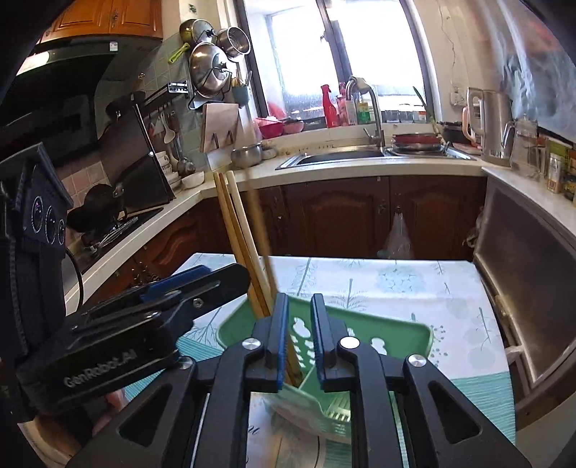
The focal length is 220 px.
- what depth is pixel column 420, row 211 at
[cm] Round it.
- Roughly 82 cm.
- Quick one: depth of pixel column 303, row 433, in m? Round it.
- Close to 0.19 m.
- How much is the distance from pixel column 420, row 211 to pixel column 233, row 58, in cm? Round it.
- That's roughly 161 cm.
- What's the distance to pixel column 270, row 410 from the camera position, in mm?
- 217 mm.
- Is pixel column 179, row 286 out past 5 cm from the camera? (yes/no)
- Yes.
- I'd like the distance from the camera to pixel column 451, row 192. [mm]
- Pixel column 451, row 192 sits about 746 mm away.
